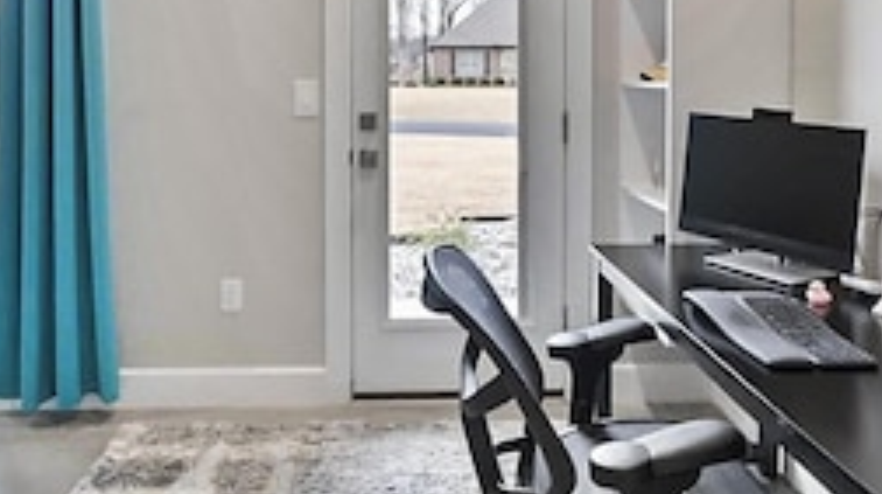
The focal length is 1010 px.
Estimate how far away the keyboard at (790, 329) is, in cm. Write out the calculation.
Endpoints: (683, 296), (875, 365)
Physical size ≈ 41.1 cm
Size in pixels = √((875 - 683)² + (365 - 296)²) = 204 px
Distance from the camera = focal length · physical size / size in pixels = 1010 · 41.1 / 204 = 203.5 cm
